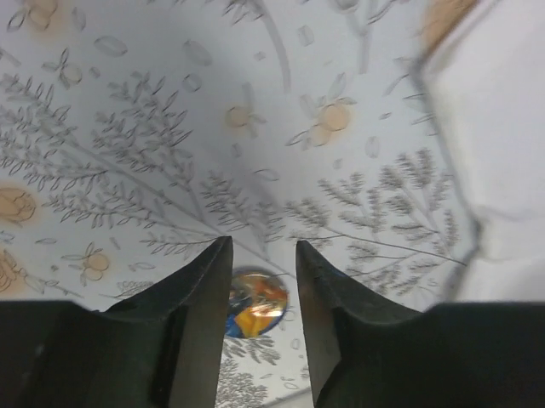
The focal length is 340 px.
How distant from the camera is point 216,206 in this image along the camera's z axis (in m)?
0.157

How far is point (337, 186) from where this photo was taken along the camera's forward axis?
0.161 meters

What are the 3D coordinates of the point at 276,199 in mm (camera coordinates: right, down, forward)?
(5, -4, 160)

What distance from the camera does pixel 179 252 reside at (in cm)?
16.5

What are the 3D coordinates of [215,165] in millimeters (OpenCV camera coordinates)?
(-23, -19, 149)

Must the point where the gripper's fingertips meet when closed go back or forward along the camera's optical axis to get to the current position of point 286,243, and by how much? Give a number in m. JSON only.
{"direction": "forward", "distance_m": 0.022}

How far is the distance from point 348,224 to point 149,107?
0.108m

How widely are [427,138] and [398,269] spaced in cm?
7.4

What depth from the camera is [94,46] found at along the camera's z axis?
0.404 feet

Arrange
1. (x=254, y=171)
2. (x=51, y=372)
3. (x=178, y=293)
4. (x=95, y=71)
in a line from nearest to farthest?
1. (x=51, y=372)
2. (x=178, y=293)
3. (x=95, y=71)
4. (x=254, y=171)

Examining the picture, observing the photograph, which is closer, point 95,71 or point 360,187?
point 95,71

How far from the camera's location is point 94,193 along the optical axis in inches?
5.80

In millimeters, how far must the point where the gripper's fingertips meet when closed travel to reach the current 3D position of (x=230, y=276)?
20

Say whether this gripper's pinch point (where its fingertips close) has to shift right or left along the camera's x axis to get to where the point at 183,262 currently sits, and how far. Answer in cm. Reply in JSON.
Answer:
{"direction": "left", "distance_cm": 4.0}

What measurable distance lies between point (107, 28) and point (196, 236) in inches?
3.68

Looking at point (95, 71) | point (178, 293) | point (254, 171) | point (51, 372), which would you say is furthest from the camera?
point (254, 171)

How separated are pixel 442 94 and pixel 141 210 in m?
0.146

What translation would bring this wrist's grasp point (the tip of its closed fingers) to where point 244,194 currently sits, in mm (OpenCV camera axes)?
(-8, -24, 7)

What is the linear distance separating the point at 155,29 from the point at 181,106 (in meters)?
0.029

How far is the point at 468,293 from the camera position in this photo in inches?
7.97

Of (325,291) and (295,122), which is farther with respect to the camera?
(295,122)

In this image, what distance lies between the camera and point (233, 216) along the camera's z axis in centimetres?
16.1

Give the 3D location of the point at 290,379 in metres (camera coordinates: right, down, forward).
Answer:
(0.016, 0.113, 0.216)

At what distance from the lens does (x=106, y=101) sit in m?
0.132

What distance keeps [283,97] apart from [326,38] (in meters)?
0.028

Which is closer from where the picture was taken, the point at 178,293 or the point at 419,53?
the point at 178,293

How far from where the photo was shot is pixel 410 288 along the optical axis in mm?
195
